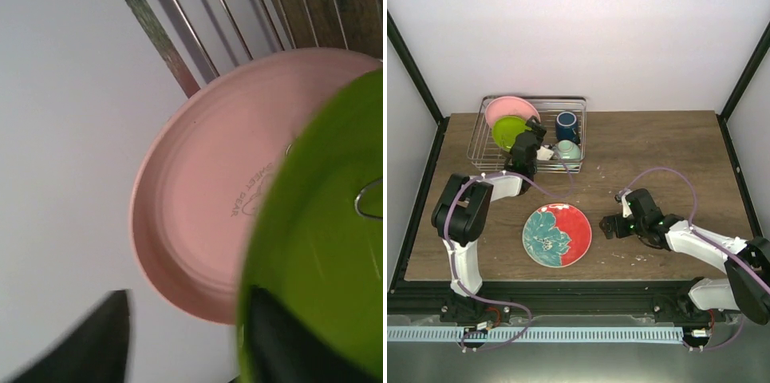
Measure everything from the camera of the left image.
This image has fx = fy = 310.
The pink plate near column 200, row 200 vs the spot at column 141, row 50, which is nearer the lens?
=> The pink plate near column 200, row 200.
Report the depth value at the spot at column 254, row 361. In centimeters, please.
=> 8.1 centimeters.
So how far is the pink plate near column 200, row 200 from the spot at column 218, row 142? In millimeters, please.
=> 43 millimeters.
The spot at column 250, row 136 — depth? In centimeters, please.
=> 17.8 centimeters.
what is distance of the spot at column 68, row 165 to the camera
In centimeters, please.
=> 29.5 centimeters.
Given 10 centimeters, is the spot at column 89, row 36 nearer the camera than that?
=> No.
